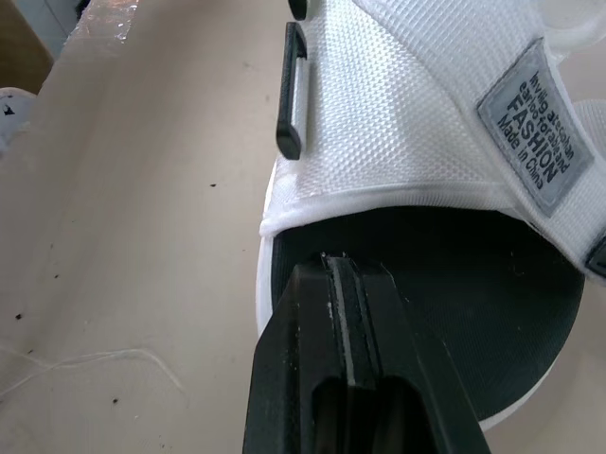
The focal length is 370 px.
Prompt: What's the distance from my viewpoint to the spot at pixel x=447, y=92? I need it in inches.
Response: roughly 3.0 in

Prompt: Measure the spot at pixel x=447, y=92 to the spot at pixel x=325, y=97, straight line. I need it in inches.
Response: roughly 1.2 in

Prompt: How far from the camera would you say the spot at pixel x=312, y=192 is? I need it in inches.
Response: roughly 3.5 in

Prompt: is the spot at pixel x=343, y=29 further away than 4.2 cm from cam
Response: yes

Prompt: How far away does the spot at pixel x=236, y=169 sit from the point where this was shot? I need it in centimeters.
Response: roughly 13.7 cm

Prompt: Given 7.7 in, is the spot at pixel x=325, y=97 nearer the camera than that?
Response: yes

